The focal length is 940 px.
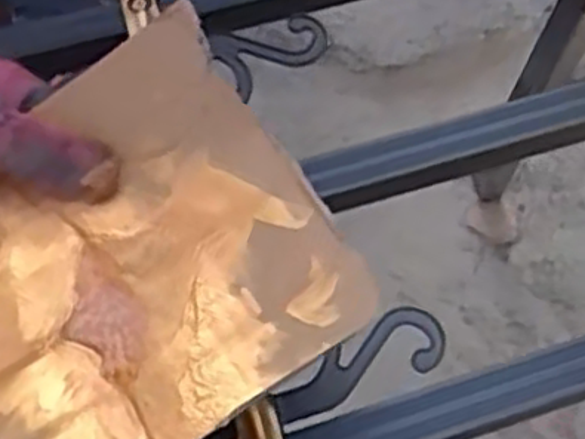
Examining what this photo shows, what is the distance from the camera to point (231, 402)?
13.49 inches

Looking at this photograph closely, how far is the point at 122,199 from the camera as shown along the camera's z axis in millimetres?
368

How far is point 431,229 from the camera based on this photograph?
127.9 centimetres

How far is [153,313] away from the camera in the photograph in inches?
14.07

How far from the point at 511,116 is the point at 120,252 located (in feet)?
0.800

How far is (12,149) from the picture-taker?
0.348m

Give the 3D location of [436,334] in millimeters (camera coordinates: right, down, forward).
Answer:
(72, 56, 466)

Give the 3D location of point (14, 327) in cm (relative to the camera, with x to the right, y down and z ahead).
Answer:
(-9.9, 3.8, 35.6)

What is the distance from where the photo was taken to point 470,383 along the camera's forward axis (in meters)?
0.443

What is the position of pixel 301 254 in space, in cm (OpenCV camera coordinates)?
(0.4, 1.3, 35.5)

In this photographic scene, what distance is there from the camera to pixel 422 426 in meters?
0.440

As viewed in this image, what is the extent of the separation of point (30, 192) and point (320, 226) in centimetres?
11.2

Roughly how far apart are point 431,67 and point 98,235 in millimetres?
1057

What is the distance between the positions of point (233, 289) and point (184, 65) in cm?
8.8

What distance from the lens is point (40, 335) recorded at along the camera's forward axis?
1.166 feet

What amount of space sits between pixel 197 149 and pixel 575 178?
40.51 inches

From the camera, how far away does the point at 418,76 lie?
4.474 feet
